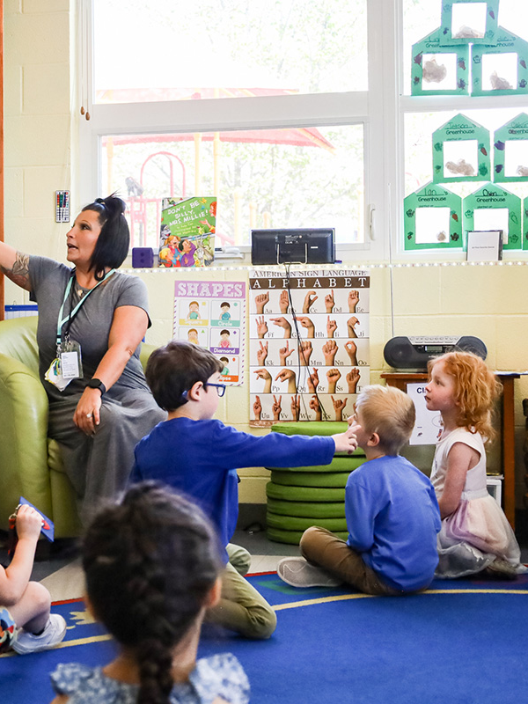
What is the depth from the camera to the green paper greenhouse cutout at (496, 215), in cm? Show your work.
Edge pixels: (503, 188), (503, 248)
True size across the view ≈ 26.5 cm
Size in the image = 248 - 188 = 60 px
Focal length ≈ 930 px
Distance = focal length · true size / size in the image = 930 · 26.5 / 60 = 410.8 cm
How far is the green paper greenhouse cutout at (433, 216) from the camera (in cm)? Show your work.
Edge pixels: (432, 182), (432, 248)
True size across the view ≈ 29.7 cm
Size in the image = 248 - 182 = 66 px
Distance = focal length · true size / size in the image = 930 · 29.7 / 66 = 418.5 cm
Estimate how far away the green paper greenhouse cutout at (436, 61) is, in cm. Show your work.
Edge pixels: (438, 28), (438, 94)
True size across the view ≈ 29.4 cm
Size in the image = 94 - 28 = 66 px
Distance = focal length · true size / size in the image = 930 · 29.4 / 66 = 414.3 cm
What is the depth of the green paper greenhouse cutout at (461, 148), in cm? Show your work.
Edge pixels: (461, 113), (461, 182)
True size across the view ≈ 30.3 cm
Size in the image = 182 - 113 = 69 px
Distance = focal length · true size / size in the image = 930 · 30.3 / 69 = 408.4 cm
